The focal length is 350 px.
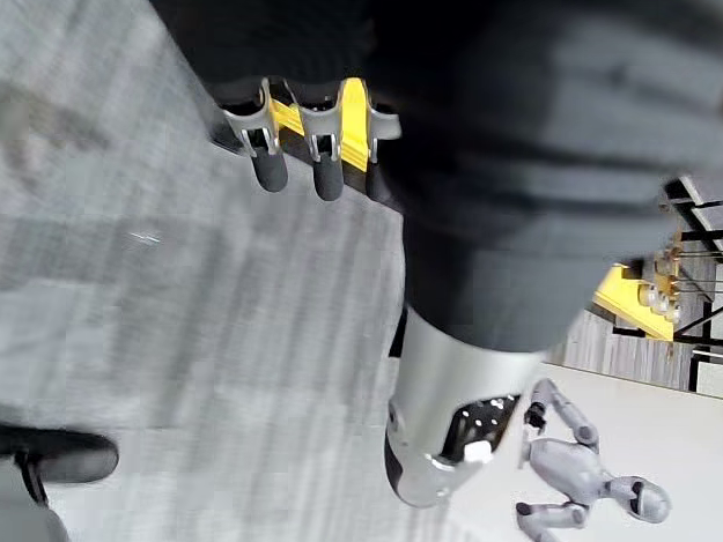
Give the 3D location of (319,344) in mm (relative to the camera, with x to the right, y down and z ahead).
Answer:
(-77, 136, 643)

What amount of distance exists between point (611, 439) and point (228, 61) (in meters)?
0.841

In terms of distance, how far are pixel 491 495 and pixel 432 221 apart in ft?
3.193

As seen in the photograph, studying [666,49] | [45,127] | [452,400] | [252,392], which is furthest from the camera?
[252,392]

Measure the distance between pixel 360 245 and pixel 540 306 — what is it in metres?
0.652

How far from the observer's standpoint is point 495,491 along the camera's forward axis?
2.627 feet

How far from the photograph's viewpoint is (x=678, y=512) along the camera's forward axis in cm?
52.8

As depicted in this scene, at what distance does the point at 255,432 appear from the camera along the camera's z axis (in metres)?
0.581

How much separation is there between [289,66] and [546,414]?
0.891 m

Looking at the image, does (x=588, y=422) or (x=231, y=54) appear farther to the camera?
(x=588, y=422)

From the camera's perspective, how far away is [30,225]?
16.78 inches

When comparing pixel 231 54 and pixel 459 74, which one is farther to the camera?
pixel 231 54

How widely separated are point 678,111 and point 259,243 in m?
0.578

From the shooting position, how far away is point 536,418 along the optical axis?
2.557ft

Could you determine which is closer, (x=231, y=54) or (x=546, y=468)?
(x=231, y=54)

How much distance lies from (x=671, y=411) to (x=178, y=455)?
81.2 cm

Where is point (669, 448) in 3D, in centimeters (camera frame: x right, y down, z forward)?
(52.1, 30.1, 56.8)

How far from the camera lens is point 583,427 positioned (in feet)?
2.265

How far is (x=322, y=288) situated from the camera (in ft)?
2.120

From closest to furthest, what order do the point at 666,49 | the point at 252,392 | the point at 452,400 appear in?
1. the point at 666,49
2. the point at 452,400
3. the point at 252,392

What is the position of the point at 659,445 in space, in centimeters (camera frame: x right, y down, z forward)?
(51.4, 30.1, 58.0)

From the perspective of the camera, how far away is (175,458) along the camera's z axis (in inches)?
20.53

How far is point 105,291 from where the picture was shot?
0.472 m
